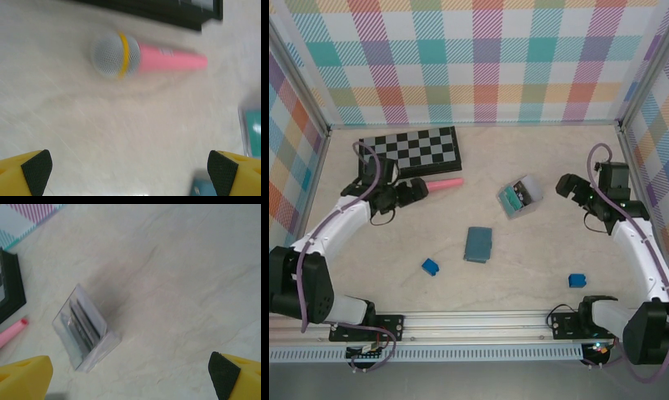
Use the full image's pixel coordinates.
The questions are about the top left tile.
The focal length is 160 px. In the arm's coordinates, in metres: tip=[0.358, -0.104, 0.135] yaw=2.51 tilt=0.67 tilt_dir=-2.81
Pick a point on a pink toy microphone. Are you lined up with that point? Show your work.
Pink toy microphone: pixel (142, 57)
Going straight down, the gripper lands at: (90, 134)
Offset right in the image ≈ 0.048 m
Offset up in the image ≈ 0.088 m
Image right, in the arm's axes = (cos(yaw), sin(yaw)) = (cos(2.51), sin(2.51)) = (-0.807, 0.590)
Image up, in the arm's axes = (-sin(yaw), cos(yaw)) = (-0.590, -0.807)
Move = offset right × image right + offset up × image up = 0.048 × (-0.807, 0.590) + 0.088 × (-0.590, -0.807) = (-0.091, -0.043) m
New position = tip + move = (0.358, -0.104) + (-0.091, -0.043) = (0.267, -0.147) m
Distance to move = √((-0.091)² + (-0.043)²) = 0.101 m
Lined up (within 0.02 m)? 0.101 ≥ 0.02, so no
